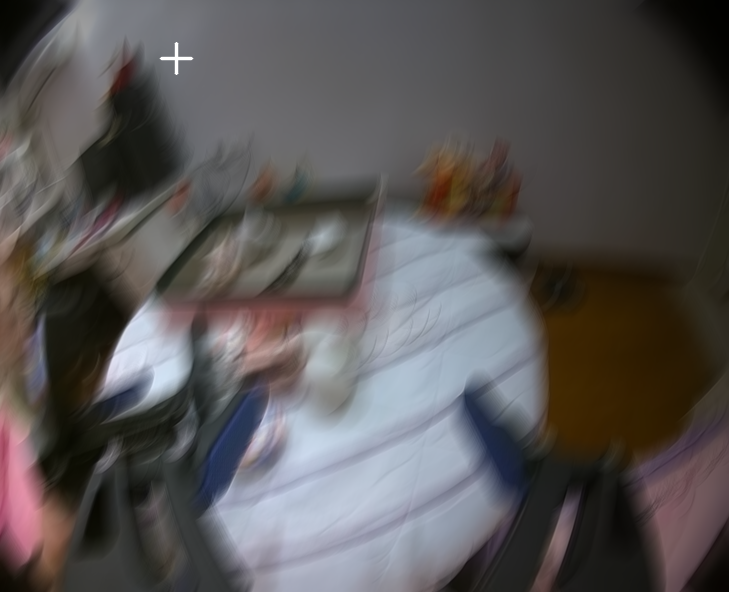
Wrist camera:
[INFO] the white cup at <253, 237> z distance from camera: 15 inches
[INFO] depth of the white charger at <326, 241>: 14 inches
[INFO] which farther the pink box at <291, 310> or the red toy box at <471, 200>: The red toy box
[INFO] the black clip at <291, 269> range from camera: 14 inches
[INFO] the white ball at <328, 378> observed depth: 8 inches
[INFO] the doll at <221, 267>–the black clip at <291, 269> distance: 4 inches
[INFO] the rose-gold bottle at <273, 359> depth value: 9 inches
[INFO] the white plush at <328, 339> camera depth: 9 inches
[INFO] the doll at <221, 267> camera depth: 14 inches
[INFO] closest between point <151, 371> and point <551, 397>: Point <151, 371>
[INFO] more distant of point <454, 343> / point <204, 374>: Point <454, 343>
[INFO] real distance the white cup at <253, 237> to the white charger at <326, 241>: 4 inches
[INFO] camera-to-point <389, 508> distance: 7 inches
